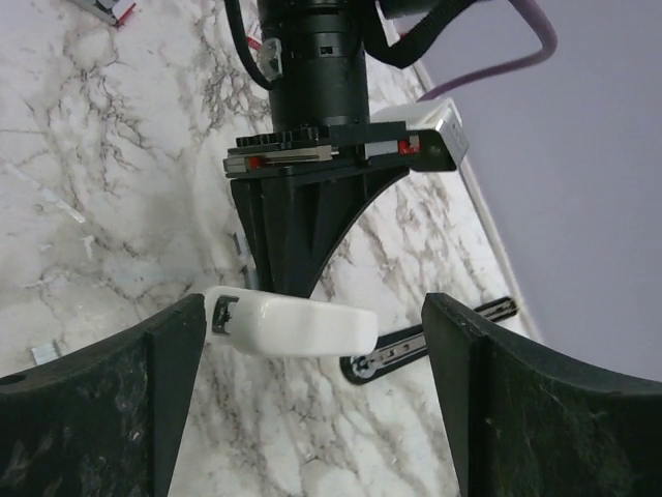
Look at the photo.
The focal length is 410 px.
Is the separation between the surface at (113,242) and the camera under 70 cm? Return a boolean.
True
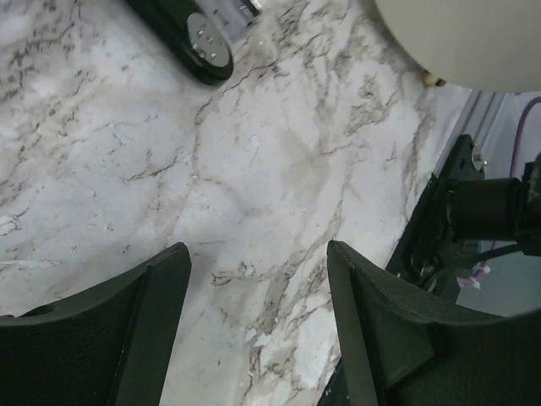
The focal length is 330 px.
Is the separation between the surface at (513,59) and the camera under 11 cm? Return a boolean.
False
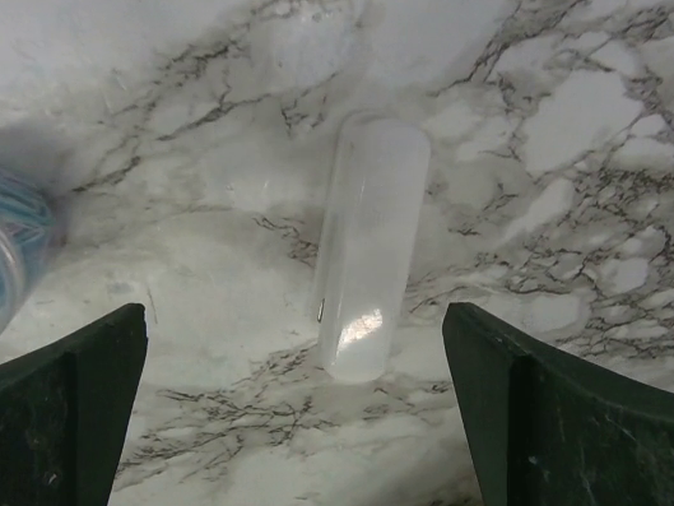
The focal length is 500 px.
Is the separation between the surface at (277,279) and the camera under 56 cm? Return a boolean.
True
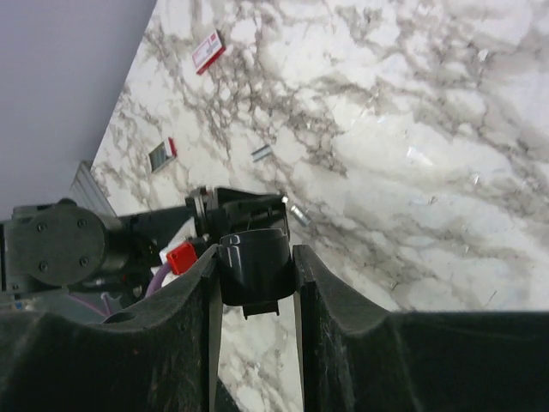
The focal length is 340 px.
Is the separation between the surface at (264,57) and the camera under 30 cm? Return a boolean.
False
